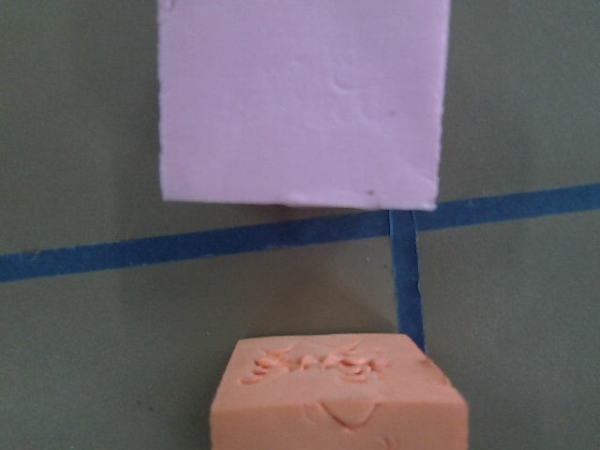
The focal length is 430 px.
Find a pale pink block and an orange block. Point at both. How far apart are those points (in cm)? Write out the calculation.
Pale pink block: pixel (298, 102), depth ~ 9.5 cm
Orange block: pixel (332, 391), depth ~ 11.0 cm
Gap in the image plane ~ 6.9 cm
Depth gap = 11.0 - 9.5 = 1.5 cm
Total distance = sqrt(gap in the image plane**2 + depth gap**2) = sqrt(6.9**2 + 1.5**2) = 7.1 cm
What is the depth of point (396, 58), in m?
0.094
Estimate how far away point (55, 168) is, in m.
0.149
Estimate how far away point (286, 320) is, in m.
0.162
